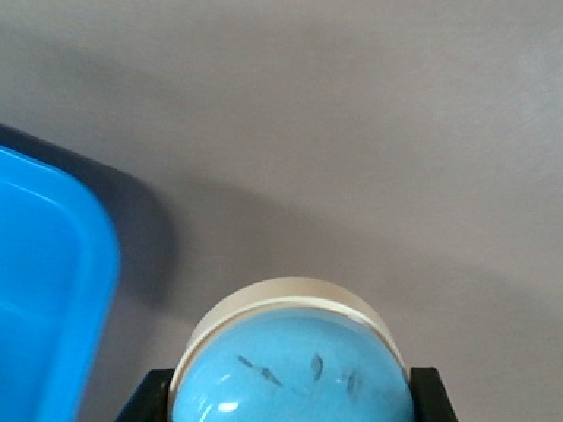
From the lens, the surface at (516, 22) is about 21.1 centimeters away.
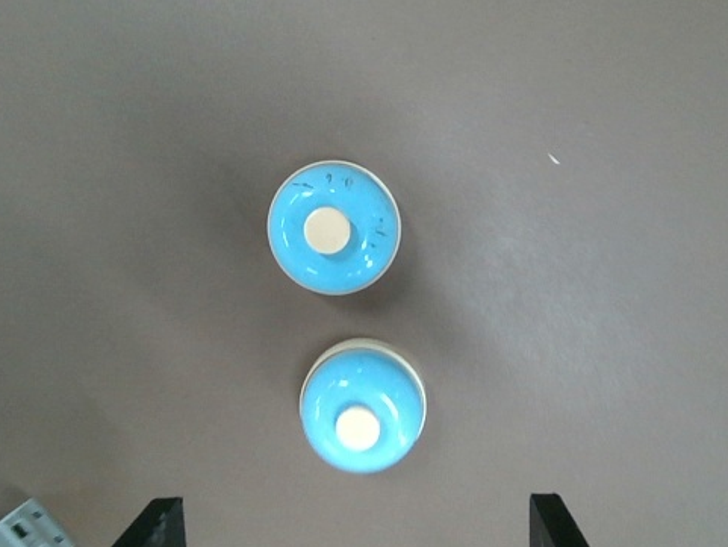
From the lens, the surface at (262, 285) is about 29.9 centimeters away.
